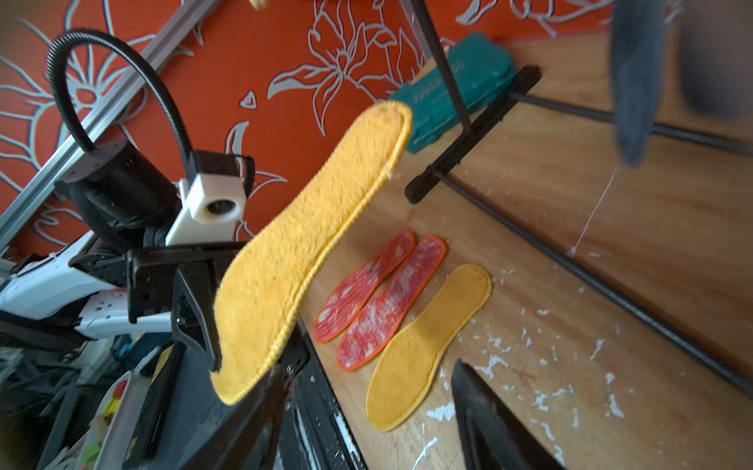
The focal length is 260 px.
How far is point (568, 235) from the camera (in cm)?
32.2
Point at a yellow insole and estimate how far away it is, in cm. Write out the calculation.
Pixel: (270, 273)
Endpoints: (211, 381), (382, 102)
Span in pixels = √((382 − 211)² + (381 − 102)²) = 327 px
Physical span ≈ 21.8 cm
Depth = focal length × physical span / span in pixels = 260 × 21.8 / 327 = 17.3 cm
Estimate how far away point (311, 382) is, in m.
0.435
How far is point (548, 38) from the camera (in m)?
0.520
